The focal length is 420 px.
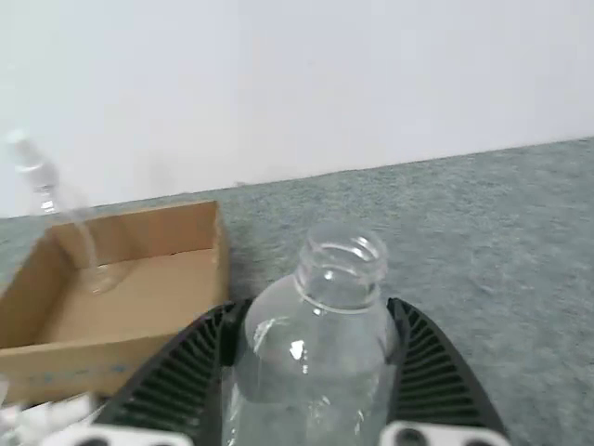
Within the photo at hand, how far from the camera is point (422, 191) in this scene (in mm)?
449

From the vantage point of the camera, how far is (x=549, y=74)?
1.522ft

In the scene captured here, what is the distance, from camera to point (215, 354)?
0.334 ft

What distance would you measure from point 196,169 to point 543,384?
0.389m

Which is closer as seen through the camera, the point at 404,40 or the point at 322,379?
the point at 322,379

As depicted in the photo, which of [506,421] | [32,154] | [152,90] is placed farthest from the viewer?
[152,90]

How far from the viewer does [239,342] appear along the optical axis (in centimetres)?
11.5

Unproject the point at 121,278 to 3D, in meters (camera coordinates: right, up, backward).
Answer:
(-0.165, -0.049, -0.374)

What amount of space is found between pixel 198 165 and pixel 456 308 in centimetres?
31.8

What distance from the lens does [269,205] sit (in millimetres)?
460

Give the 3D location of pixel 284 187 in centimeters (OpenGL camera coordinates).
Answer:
(-2.6, 4.2, -49.1)

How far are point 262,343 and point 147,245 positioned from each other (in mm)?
307

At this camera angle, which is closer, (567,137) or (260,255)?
(260,255)

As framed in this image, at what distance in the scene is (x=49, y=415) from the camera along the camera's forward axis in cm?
25.2

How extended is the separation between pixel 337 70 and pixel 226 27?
117mm

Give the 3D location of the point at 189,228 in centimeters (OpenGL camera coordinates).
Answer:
(-10.7, -0.4, -38.2)

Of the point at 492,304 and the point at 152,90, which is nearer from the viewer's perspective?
the point at 492,304

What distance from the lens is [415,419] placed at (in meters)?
0.082

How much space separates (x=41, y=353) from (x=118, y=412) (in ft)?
0.684

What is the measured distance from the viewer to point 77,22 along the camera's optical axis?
15.28 inches

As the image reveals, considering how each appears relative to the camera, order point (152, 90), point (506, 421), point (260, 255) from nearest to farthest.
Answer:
1. point (506, 421)
2. point (260, 255)
3. point (152, 90)

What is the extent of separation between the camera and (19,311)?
313mm

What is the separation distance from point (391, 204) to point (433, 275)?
0.365 ft
